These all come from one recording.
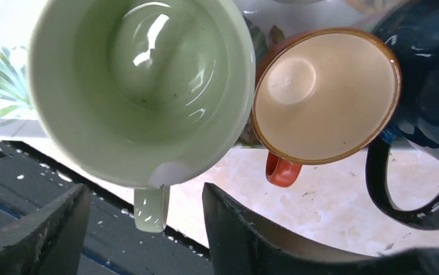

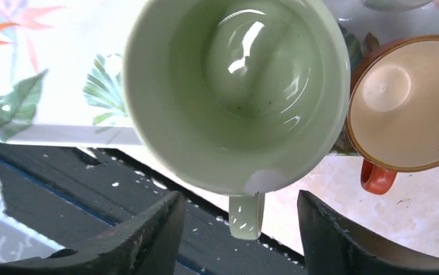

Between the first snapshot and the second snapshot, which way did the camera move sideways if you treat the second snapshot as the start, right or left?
right

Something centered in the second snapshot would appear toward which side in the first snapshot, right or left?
left

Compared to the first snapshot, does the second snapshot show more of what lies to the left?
yes

